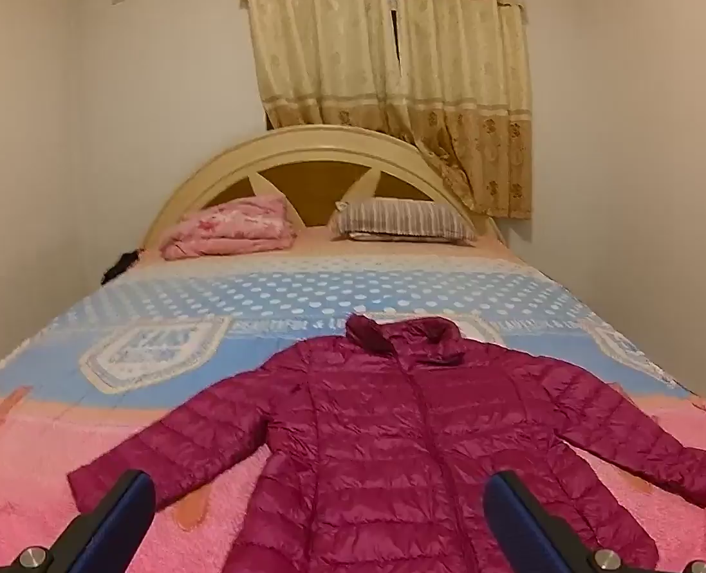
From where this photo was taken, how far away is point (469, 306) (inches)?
Looks like 39.1 in.
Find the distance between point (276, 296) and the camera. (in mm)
Looks like 1061 mm.
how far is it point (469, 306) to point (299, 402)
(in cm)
Roughly 59.8 cm in a straight line.
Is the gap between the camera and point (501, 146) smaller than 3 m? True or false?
True.
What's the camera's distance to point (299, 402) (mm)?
Looks like 541 mm.
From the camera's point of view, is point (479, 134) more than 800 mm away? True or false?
True.
